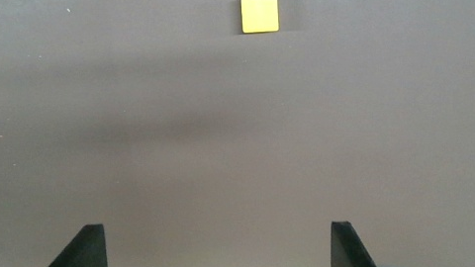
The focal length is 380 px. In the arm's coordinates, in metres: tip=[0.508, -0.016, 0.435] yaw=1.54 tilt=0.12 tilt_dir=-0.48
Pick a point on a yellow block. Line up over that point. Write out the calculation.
Yellow block: pixel (259, 9)
Spot straight below the gripper: (248, 64)
Error right in the picture ≈ 0.017 m
Error up in the picture ≈ 0.084 m
Picture right, in the arm's axes = (cos(yaw), sin(yaw)) = (cos(1.54), sin(1.54)) = (0.031, 1.000)
Picture up, in the arm's axes = (-sin(yaw), cos(yaw)) = (-1.000, 0.031)
Move = error right * picture right + error up * picture up = 0.017 * (0.031, 1.000) + 0.084 * (-1.000, 0.031) = (-0.083, 0.020) m
Target = tip + move = (0.508, -0.016) + (-0.083, 0.020) = (0.425, 0.004) m
Distance to move = sqrt((-0.083)^2 + 0.020^2) = 0.085 m
Lined up before moving (within 0.02 m)? 0.085 >= 0.02, so no
